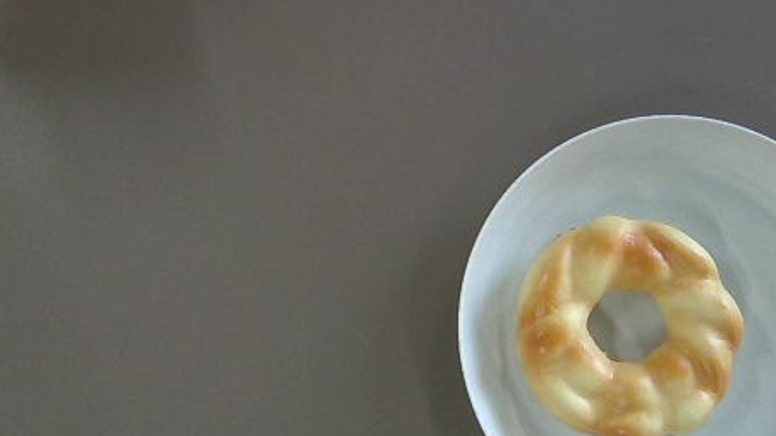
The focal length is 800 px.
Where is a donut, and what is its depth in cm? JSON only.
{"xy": [630, 404], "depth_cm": 35.4}
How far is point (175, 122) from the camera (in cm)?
41.7
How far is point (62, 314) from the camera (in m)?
0.403
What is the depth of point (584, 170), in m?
0.386
